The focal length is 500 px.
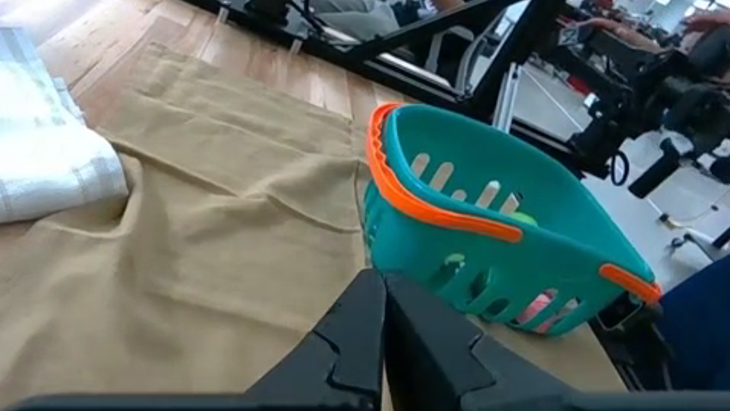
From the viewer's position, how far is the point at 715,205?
478.2 cm

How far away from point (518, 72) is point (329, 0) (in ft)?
5.094

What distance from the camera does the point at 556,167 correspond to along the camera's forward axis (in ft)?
1.552

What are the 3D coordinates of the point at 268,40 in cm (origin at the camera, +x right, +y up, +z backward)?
(-13.9, 23.5, -69.9)

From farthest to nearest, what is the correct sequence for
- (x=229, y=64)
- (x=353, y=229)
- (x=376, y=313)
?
(x=229, y=64)
(x=353, y=229)
(x=376, y=313)

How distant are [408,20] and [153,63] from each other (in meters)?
1.706

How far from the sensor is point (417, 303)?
8.8 cm

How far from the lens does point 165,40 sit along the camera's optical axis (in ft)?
1.788

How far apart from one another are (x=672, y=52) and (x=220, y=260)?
2.484 feet

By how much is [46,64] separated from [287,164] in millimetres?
218

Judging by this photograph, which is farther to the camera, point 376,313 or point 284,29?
point 284,29

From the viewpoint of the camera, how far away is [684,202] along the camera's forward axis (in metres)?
4.596

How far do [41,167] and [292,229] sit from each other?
170 mm

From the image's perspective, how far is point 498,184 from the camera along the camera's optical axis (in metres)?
0.480

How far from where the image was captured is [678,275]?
3475mm

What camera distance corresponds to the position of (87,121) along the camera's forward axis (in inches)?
14.49

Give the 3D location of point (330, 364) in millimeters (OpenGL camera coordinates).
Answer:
(-5, -21, -64)

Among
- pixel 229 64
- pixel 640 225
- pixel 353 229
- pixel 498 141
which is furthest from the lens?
pixel 640 225

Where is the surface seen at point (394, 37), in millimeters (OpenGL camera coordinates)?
(43, 249, -736)

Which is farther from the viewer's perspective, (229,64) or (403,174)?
(229,64)

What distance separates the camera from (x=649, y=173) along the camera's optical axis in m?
0.802

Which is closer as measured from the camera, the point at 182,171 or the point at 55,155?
the point at 55,155

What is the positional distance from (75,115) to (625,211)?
4.353 metres
